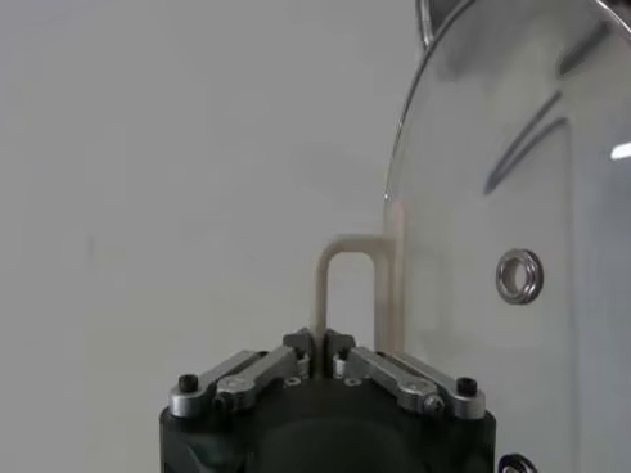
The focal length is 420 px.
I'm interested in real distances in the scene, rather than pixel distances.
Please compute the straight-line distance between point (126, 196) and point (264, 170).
191 millimeters
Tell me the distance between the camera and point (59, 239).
554 millimeters
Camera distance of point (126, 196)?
559 millimeters
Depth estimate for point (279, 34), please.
556 millimeters
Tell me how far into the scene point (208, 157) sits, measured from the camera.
556 millimeters
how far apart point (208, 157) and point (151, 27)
200 millimeters
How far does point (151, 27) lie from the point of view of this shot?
567 millimeters
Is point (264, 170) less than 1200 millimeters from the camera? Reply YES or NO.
YES
